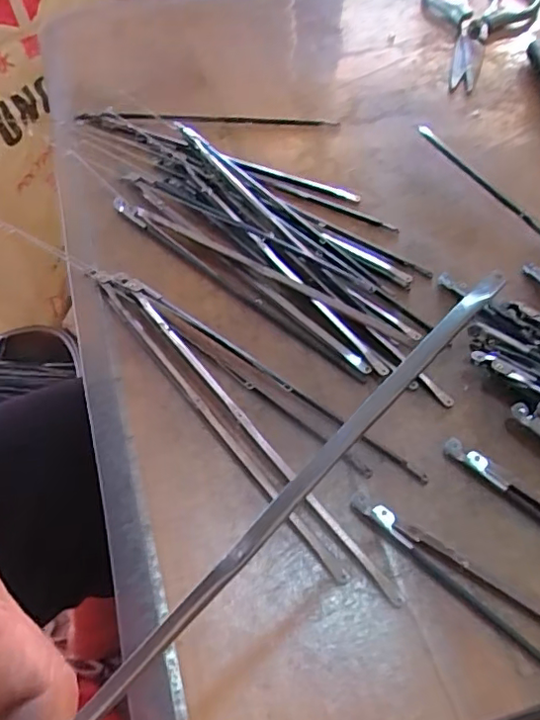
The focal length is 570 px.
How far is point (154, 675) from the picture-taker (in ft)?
0.63

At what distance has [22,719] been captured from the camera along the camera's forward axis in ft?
0.43

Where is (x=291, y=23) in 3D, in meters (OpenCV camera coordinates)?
(0.017, -0.266, 0.448)

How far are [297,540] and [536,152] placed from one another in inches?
11.92

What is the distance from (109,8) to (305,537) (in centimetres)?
44.8

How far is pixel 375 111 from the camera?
0.38m

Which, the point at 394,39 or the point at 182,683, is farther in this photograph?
the point at 394,39

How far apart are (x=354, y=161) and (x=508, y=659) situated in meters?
0.27

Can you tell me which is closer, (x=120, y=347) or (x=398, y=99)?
(x=120, y=347)

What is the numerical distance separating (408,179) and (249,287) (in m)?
0.13

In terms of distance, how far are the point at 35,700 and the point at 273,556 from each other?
9.9 centimetres

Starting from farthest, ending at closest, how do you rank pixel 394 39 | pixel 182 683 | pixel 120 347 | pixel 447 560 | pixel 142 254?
1. pixel 394 39
2. pixel 142 254
3. pixel 120 347
4. pixel 447 560
5. pixel 182 683

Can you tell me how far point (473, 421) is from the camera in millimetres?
249

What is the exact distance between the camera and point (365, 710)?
187 mm

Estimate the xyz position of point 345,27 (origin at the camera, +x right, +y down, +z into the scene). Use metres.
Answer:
(0.059, -0.261, 0.445)

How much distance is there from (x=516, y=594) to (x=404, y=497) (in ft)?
0.16

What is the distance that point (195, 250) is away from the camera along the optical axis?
0.30 m

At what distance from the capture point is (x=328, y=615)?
0.20m

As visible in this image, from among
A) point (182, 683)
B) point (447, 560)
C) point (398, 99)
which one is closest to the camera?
point (182, 683)

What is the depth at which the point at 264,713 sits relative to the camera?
0.19 meters

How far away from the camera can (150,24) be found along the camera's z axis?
0.44 metres

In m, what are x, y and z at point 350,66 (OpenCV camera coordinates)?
(0.059, -0.214, 0.416)

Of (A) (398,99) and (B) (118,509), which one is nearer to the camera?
(B) (118,509)
